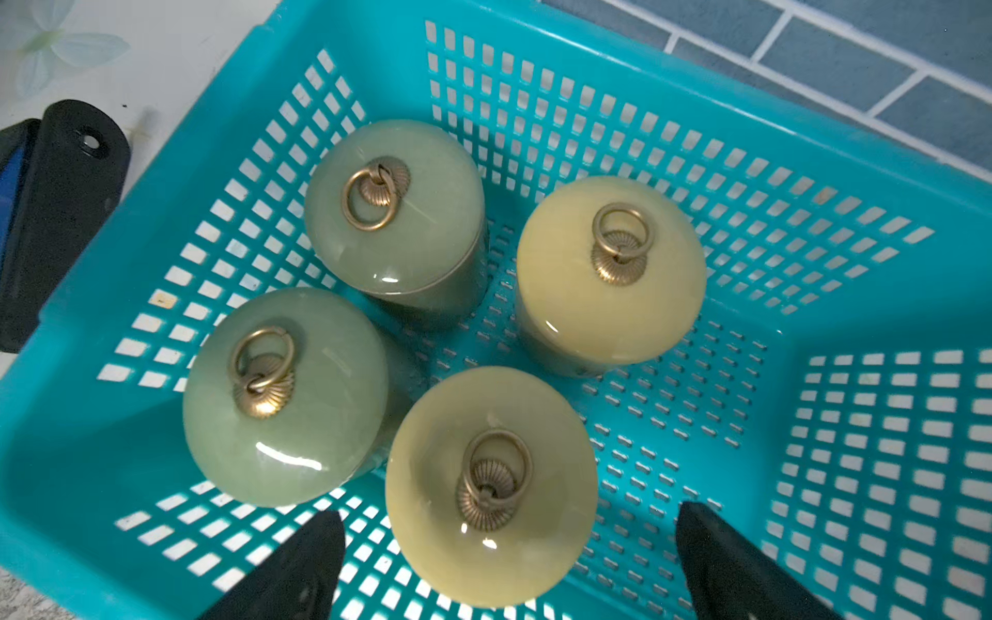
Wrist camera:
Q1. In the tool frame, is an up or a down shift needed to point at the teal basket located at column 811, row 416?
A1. Down

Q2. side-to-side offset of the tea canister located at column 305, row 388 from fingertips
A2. Left 7.8 cm

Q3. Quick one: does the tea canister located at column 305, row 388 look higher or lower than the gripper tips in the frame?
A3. Higher

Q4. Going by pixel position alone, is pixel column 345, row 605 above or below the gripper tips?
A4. Below

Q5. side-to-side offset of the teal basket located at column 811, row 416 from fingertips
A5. Right 18.3 cm

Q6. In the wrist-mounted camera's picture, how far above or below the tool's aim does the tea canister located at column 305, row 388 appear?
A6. Up 0.7 cm

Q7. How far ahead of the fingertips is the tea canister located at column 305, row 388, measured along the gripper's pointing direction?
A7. 4.4 cm

